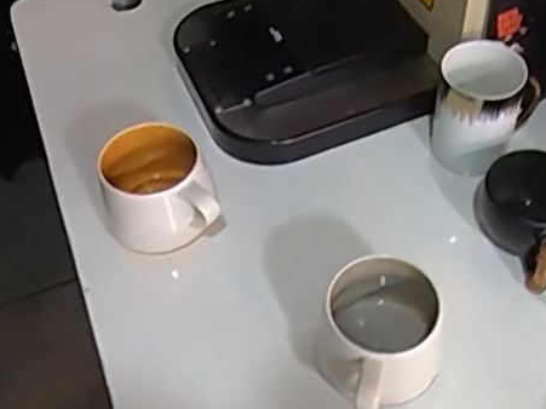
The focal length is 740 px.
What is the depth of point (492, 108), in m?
0.618
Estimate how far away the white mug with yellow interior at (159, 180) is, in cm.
60.4
